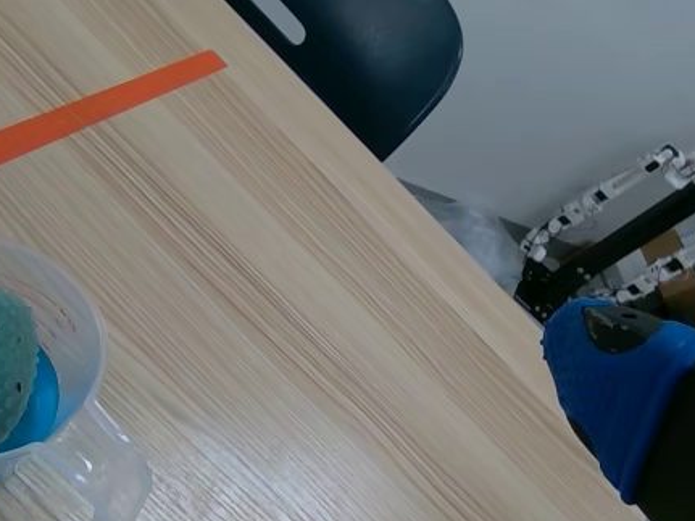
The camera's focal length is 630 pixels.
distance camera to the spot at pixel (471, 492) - 17.0 inches
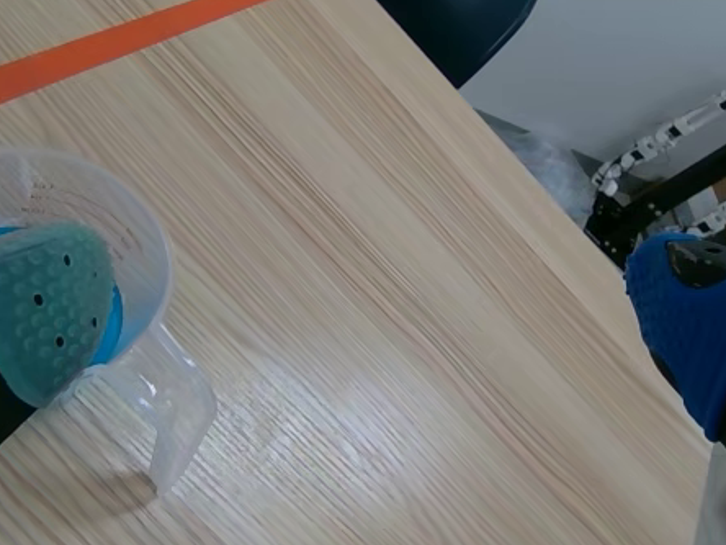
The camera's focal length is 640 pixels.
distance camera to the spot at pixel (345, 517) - 13.7 inches
